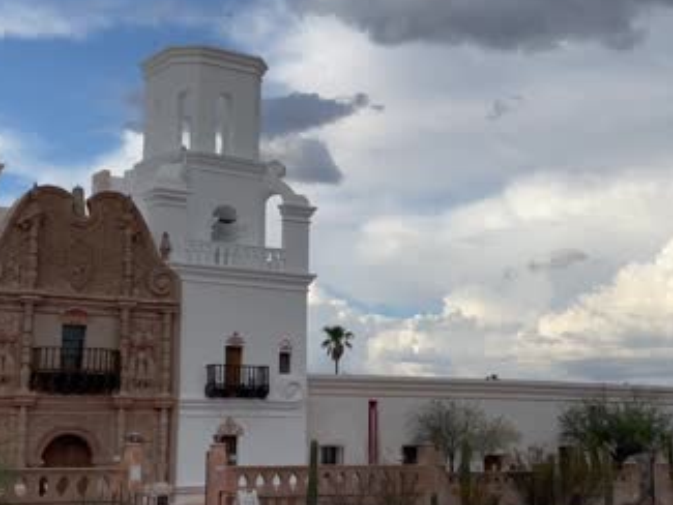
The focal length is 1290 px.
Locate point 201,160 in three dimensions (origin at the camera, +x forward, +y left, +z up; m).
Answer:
(42.51, 4.30, 2.99)

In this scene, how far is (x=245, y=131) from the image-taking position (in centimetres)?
4369

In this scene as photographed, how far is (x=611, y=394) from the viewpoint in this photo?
5083 centimetres

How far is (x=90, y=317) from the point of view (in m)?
38.5

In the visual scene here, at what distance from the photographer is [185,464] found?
38821 millimetres

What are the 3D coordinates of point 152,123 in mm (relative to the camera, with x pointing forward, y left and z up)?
(44320, 6127, 4355)

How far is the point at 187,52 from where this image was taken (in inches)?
1702

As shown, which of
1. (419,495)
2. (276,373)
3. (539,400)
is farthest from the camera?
(539,400)

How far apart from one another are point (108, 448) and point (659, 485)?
16.1m

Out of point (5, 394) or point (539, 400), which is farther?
point (539, 400)

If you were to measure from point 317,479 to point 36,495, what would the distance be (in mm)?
7411

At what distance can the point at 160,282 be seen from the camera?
39550 mm

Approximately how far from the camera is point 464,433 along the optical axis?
1775 inches

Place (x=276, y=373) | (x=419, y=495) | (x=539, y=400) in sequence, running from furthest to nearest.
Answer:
1. (x=539, y=400)
2. (x=276, y=373)
3. (x=419, y=495)

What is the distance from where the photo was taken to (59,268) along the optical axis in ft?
125

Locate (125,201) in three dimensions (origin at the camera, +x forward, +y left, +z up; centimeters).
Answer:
(3941, 622, 152)

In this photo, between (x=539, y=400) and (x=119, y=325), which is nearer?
(x=119, y=325)

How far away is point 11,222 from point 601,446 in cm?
2124

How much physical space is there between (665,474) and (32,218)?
792 inches

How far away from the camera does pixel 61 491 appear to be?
93.0ft

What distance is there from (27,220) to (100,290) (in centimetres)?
286

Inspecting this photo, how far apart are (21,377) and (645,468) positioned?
18.1m

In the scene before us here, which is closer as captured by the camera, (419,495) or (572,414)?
(419,495)
